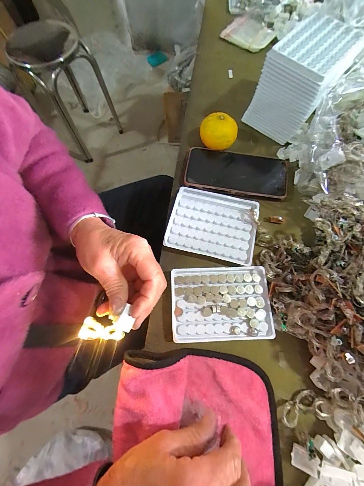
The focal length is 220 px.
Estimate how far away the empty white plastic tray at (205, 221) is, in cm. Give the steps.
Endpoints: (169, 217), (255, 234)
Actual size ≈ 13.8 cm
Size in pixels = √((255 - 169)² + (234 - 217)²) = 88 px
Depth = focal length × actual size / size in pixels = 220 × 13.8 / 88 = 34.5 cm
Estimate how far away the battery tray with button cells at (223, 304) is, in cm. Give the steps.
Endpoints: (171, 304), (270, 305)
Actual size ≈ 13.2 cm
Size in pixels = √((270 - 171)² + (305 - 304)²) = 99 px
Depth = focal length × actual size / size in pixels = 220 × 13.2 / 99 = 29.3 cm
